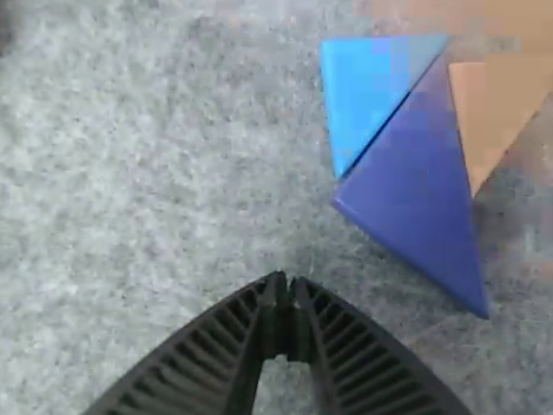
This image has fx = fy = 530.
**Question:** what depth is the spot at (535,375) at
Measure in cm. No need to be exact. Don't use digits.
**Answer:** thirteen centimetres

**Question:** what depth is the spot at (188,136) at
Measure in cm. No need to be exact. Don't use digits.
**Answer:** fourteen centimetres

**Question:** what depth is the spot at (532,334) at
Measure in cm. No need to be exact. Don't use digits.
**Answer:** fourteen centimetres

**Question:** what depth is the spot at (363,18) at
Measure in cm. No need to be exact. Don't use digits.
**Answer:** fourteen centimetres

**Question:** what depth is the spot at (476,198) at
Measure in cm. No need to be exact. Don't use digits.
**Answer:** fourteen centimetres

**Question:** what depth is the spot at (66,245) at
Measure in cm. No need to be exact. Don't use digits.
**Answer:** fourteen centimetres

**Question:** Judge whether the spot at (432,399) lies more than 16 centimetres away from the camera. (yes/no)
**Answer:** no

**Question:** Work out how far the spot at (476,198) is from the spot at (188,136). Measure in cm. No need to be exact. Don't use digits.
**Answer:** eight centimetres

